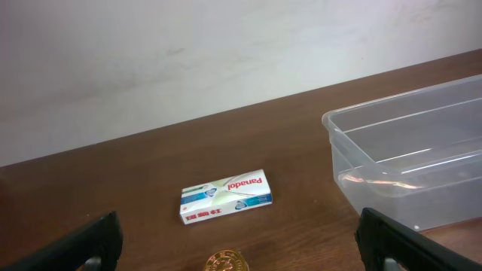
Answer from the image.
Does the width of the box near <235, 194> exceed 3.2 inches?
no

